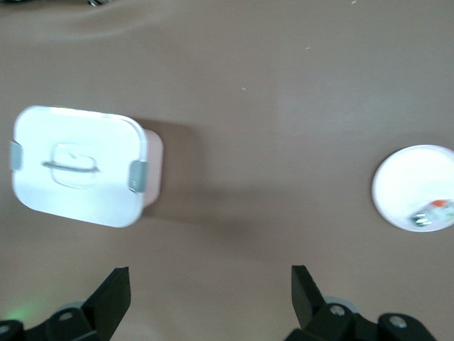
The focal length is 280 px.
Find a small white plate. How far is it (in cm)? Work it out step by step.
Location: (415, 177)
Opposite edges: (412, 146), (412, 231)
Apparent span = 231 − 146 = 85 px
True span ≈ 18.2 cm
Depth = focal length × true span / apparent span = 280 × 18.2 / 85 = 60.0 cm
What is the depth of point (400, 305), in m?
0.620
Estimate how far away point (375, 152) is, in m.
0.605
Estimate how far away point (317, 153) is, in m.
0.633
